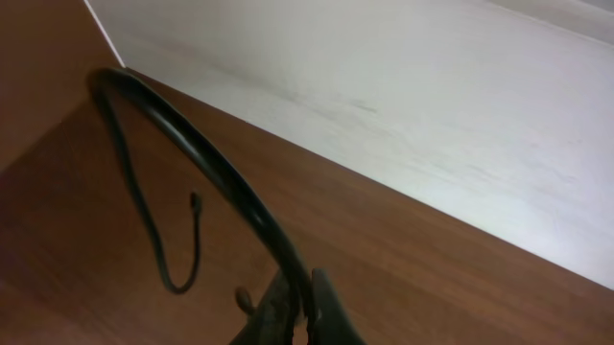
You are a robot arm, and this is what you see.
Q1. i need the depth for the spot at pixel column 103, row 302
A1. I'd estimate 0.46m.

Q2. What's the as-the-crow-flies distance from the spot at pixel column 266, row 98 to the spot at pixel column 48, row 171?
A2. About 0.41m.

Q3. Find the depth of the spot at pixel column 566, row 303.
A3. Roughly 0.52m.

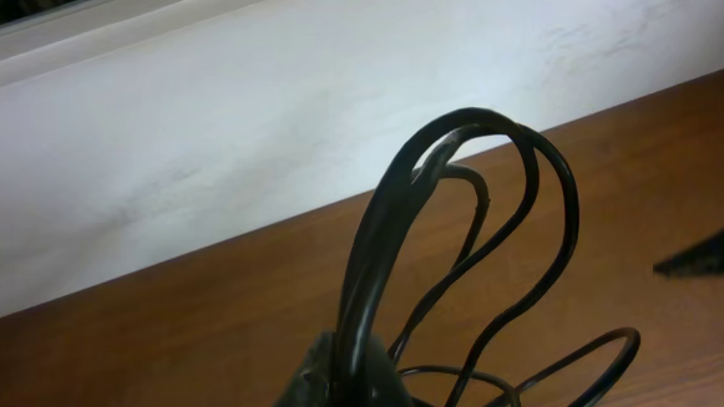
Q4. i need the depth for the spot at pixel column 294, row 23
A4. I'd estimate 0.42m.

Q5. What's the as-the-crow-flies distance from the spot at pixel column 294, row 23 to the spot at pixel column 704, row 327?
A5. About 0.61m.

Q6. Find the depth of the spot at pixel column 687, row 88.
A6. Roughly 0.73m.

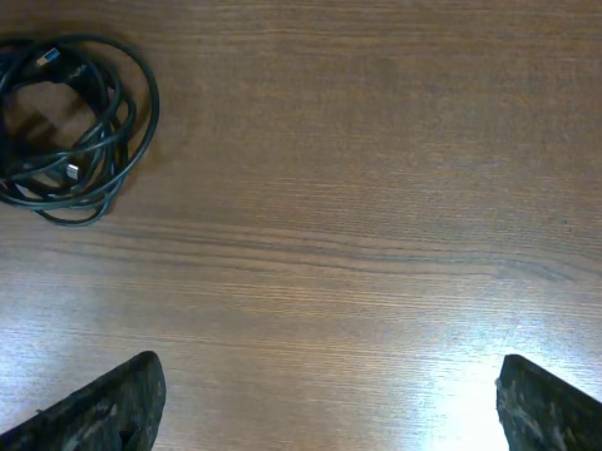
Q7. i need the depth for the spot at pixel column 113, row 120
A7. I'd estimate 0.34m.

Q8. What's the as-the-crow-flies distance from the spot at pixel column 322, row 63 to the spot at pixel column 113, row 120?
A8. About 0.17m.

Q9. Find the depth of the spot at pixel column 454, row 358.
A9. Roughly 0.33m.

